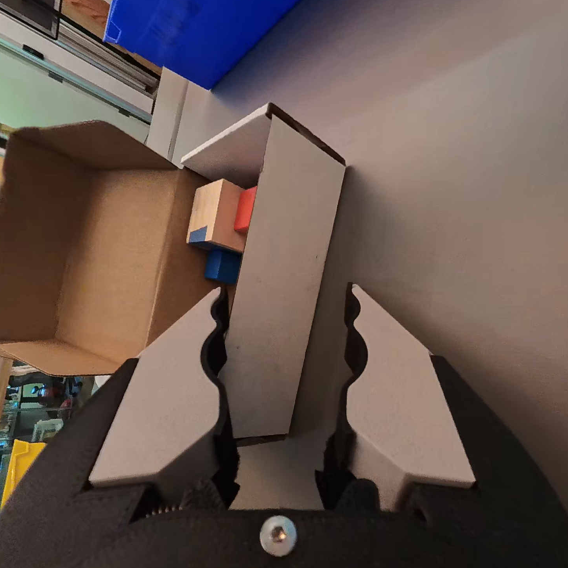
- the blue bin at [197, 2] camera distance (centimeters): 27
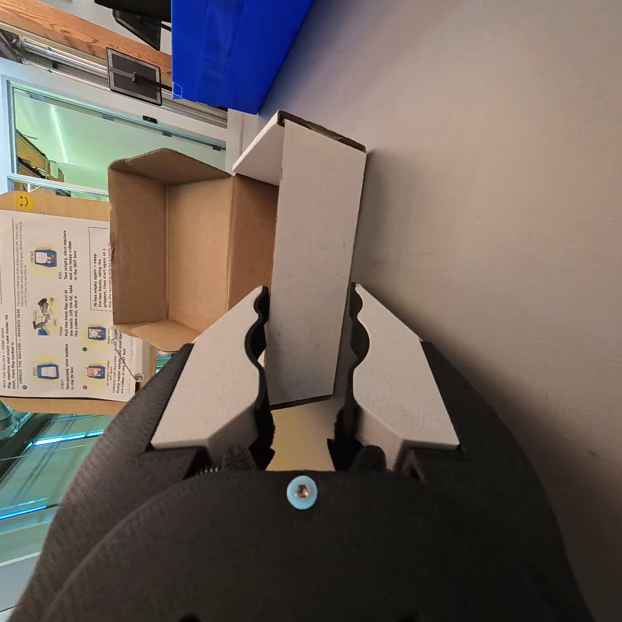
- the blue bin at [222, 50] camera distance (centimeters): 25
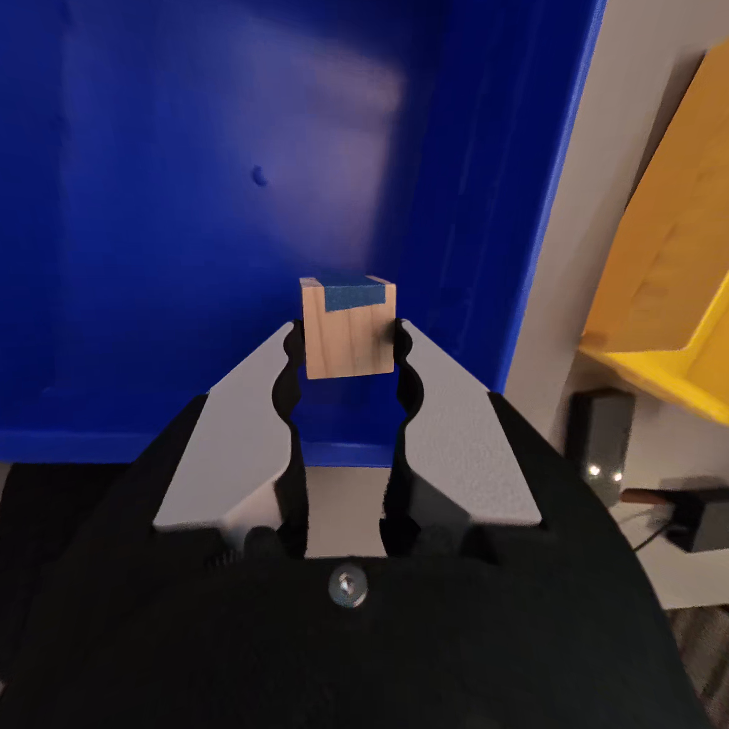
- the point at [145, 329] camera distance (centimeters): 18
